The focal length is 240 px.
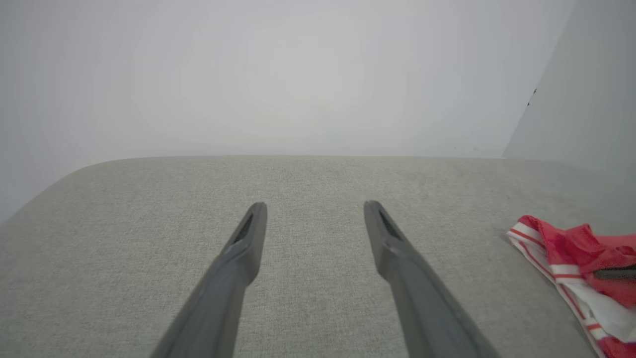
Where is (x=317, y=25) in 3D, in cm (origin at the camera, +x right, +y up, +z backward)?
(0.0, 28.4, -48.6)

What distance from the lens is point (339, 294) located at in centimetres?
20.9

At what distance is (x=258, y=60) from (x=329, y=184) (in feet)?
1.027

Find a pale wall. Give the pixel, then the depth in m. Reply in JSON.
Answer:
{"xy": [298, 75], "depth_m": 0.526}

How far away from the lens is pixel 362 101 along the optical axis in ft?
1.898

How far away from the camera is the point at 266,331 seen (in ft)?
0.599

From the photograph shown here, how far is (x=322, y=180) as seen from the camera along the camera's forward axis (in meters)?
0.366

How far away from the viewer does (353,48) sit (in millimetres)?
518

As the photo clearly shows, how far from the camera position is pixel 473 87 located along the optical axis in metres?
0.610

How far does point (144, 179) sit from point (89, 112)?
0.920ft

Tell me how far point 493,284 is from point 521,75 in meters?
0.637

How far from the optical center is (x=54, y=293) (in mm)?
200

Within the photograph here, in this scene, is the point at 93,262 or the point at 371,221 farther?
the point at 93,262

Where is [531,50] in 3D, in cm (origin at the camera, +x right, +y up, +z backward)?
(53.2, 29.2, -58.9)

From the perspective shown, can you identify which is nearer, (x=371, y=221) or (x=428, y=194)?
(x=371, y=221)

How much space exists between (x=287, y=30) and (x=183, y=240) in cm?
42.2

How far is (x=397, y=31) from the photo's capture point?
1.695ft

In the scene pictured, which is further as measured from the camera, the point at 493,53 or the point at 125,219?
the point at 493,53
